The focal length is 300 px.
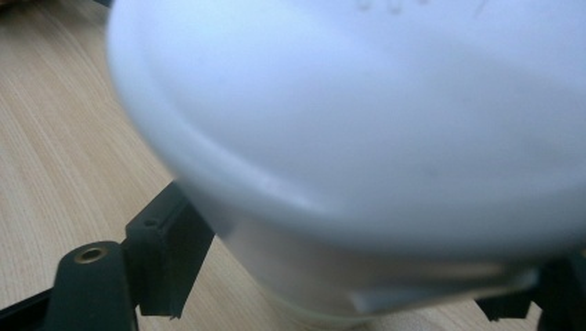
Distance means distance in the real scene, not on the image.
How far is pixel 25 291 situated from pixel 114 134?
0.254ft

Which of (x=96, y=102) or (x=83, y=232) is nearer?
(x=83, y=232)

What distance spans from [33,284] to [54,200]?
0.123 ft

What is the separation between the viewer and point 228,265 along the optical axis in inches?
4.65

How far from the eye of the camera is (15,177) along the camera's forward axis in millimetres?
145

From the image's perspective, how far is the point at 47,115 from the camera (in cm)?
16.6

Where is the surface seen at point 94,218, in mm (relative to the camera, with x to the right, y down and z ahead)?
(-87, 23, 132)

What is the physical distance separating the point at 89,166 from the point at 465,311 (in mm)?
170

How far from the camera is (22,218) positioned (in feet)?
0.438

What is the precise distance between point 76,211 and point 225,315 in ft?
0.276

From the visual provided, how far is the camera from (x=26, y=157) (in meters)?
0.151

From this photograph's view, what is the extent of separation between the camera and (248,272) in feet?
0.379

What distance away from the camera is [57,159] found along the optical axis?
0.150 m

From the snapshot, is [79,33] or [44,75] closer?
[44,75]

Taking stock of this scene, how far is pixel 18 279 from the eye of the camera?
12.0 cm

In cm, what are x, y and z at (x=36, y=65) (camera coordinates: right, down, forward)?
(-16.1, -6.4, 18.8)

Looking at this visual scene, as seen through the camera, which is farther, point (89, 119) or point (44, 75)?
point (44, 75)
